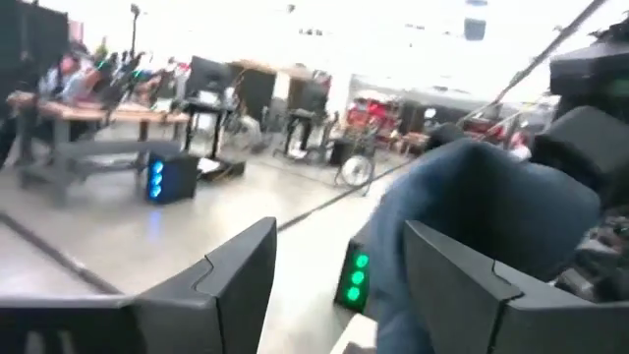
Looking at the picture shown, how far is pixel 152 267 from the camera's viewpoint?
85.62 inches

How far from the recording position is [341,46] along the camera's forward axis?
206.11 inches

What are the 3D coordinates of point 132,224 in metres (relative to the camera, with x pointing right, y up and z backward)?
(-1.569, -0.381, -2.691)

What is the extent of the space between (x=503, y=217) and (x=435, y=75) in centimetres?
549.2

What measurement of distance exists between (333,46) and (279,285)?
4192 millimetres

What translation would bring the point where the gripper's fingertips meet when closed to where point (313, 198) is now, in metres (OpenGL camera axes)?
(-0.061, -0.236, -4.381)

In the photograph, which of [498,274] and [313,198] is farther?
[313,198]

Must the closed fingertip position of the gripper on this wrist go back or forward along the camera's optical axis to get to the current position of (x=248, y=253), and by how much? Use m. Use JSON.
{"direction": "back", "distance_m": 0.034}

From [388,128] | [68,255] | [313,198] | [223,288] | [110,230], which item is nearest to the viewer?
[223,288]

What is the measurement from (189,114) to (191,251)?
1911 millimetres

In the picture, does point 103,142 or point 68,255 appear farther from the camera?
point 103,142

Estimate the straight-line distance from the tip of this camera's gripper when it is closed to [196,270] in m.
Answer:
0.055

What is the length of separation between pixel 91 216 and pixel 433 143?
10.297ft

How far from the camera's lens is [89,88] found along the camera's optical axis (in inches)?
113.04

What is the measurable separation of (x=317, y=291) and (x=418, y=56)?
4232 mm

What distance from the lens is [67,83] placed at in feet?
8.894

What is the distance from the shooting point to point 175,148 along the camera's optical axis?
354.3 centimetres

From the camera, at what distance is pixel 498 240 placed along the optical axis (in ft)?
0.426

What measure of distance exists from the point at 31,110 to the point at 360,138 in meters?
4.357

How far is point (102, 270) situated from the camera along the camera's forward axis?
202.6 centimetres

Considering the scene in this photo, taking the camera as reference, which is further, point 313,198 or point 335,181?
point 335,181

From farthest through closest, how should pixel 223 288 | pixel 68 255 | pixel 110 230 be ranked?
1. pixel 110 230
2. pixel 68 255
3. pixel 223 288

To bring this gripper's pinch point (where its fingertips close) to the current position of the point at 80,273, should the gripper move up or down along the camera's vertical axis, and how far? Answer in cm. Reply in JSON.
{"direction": "down", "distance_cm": 56.1}

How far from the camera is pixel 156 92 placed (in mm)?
3499

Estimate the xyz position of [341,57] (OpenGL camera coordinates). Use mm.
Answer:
(415, 2041, -5299)

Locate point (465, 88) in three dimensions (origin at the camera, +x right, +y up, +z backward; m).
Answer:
(2.299, 1.420, -4.893)

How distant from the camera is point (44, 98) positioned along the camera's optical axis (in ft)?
8.372
